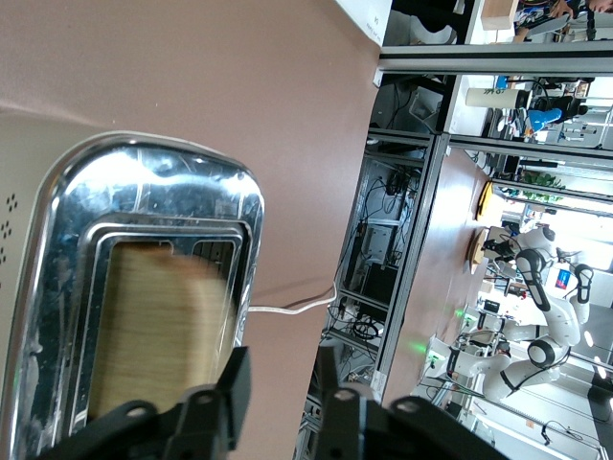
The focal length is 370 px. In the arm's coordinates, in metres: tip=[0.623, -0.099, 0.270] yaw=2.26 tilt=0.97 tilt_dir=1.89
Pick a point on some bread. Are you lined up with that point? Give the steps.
Bread: pixel (157, 330)
Where the gripper would land, going straight down: (196, 318)
Error right in the image ≈ -0.014 m
Error up in the image ≈ -0.006 m
Image right, in the arm's axes = (cos(yaw), sin(yaw)) = (cos(2.26), sin(2.26)) = (-0.636, 0.772)
Image up, in the arm's axes = (-sin(yaw), cos(yaw)) = (-0.772, -0.636)
Move = error right · image right + error up · image up = -0.014 · (-0.636, 0.772) + (-0.006) · (-0.772, -0.636) = (0.014, -0.007) m
Goal = tip + move = (0.623, -0.099) + (0.014, -0.007) = (0.637, -0.106) m
Length of the move = √(0.014² + (-0.007)²) = 0.016 m
Lined up (within 0.02 m)? 0.016 < 0.02, so yes
